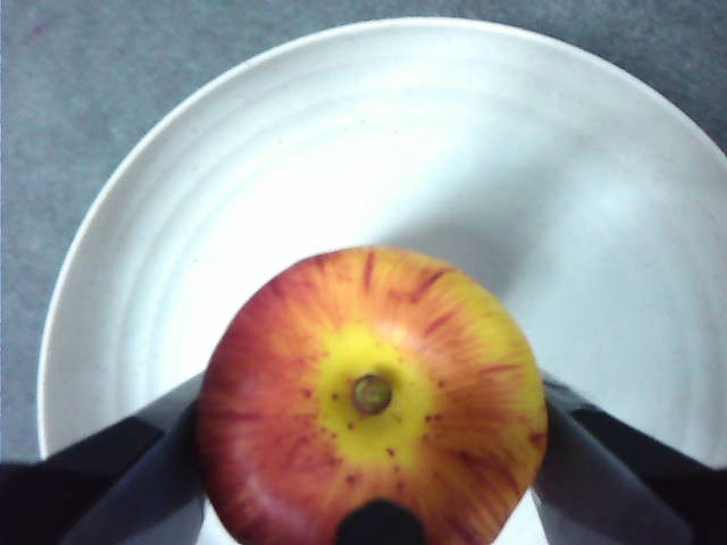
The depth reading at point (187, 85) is six inches.
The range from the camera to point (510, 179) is six inches.
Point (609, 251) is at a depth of six inches.
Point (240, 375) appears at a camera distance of four inches.
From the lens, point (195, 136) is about five inches away.
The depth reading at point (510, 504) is three inches.
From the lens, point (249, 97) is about five inches away.
